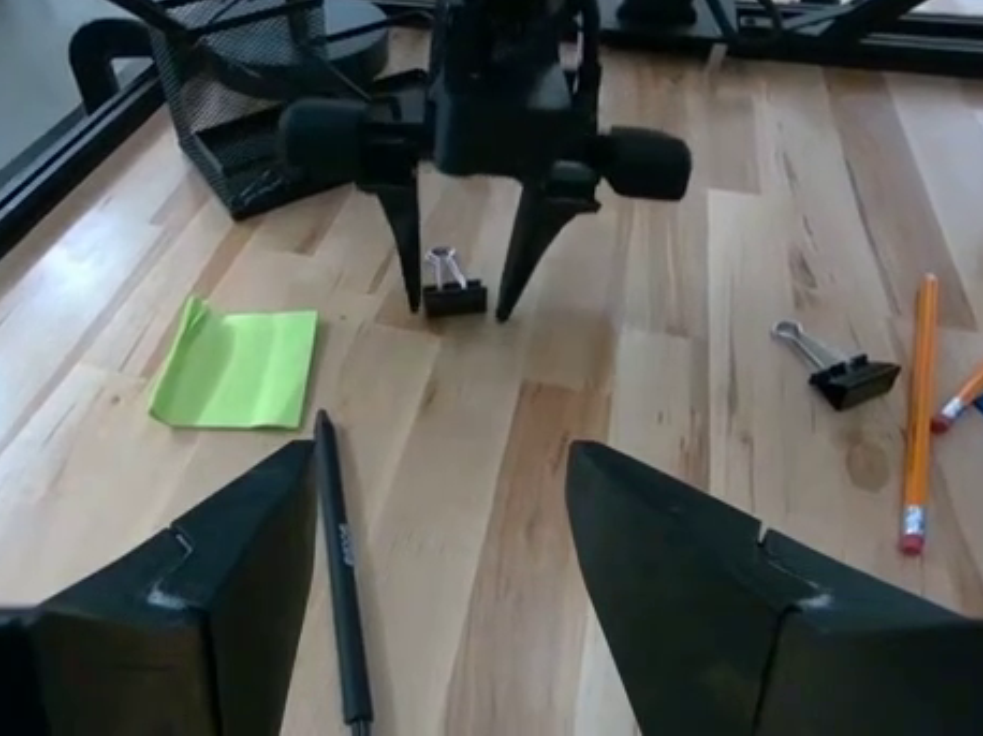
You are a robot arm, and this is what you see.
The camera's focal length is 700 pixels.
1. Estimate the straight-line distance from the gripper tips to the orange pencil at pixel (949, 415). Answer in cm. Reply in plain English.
Distance from the fingertips to the orange pencil at pixel (949, 415): 31.8 centimetres.
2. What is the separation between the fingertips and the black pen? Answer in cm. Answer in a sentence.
Right now, the black pen is 16.7 centimetres from the gripper tips.
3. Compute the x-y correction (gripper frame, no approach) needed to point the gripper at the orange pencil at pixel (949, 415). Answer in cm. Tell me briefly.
Shift 24.3 centimetres right and 7.7 centimetres down.
